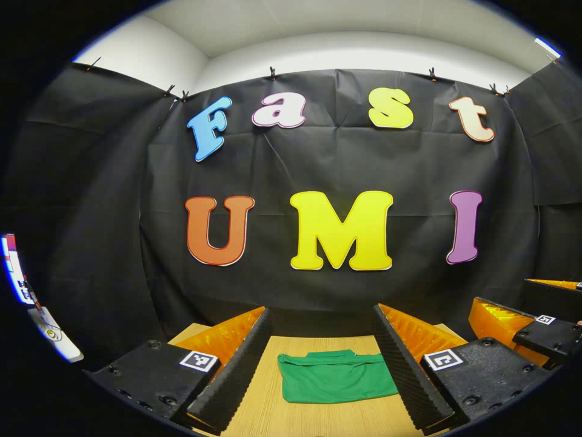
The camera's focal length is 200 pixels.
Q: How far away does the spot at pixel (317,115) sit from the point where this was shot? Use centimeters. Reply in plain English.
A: Relative to the camera, the spot at pixel (317,115) sits at a depth of 63.5 cm.
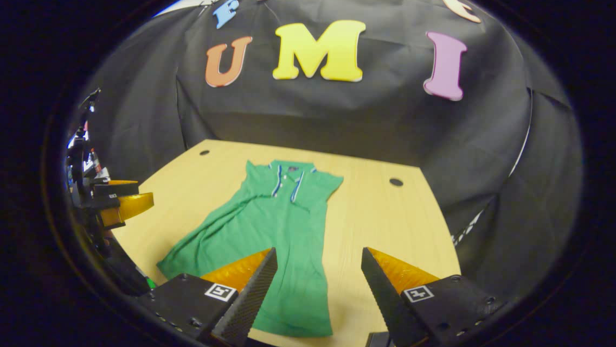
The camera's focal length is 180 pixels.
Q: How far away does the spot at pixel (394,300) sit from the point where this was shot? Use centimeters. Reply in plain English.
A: Relative to the camera, the spot at pixel (394,300) sits at a depth of 6.1 cm.
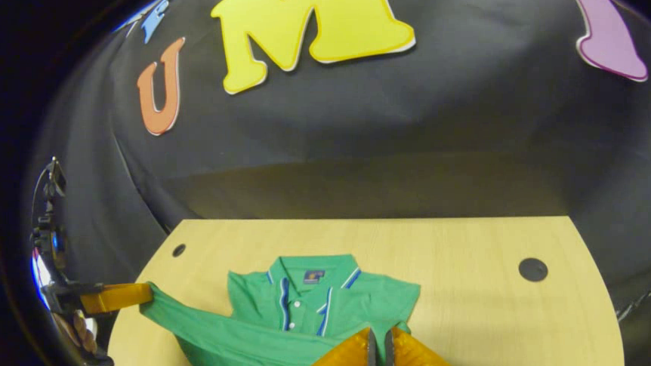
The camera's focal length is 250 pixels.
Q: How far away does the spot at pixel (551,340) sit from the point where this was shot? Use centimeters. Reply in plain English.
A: Relative to the camera, the spot at pixel (551,340) sits at a depth of 13.6 cm.
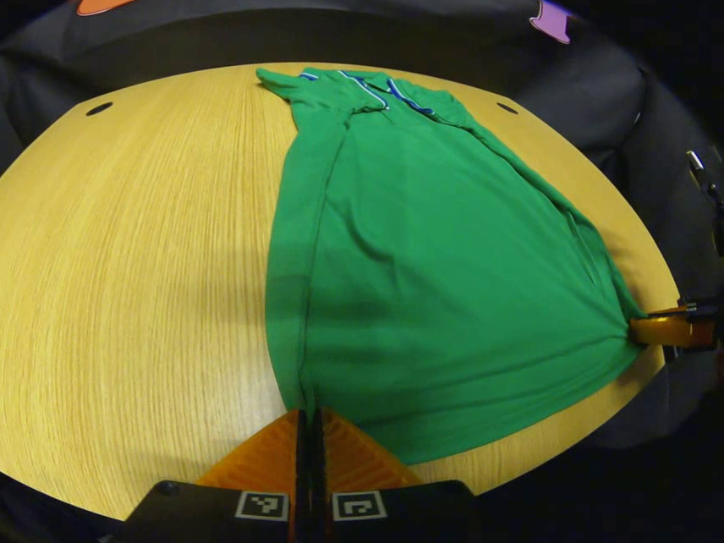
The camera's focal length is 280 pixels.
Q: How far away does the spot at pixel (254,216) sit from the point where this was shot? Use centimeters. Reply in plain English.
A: Relative to the camera, the spot at pixel (254,216) sits at a depth of 16.8 cm.
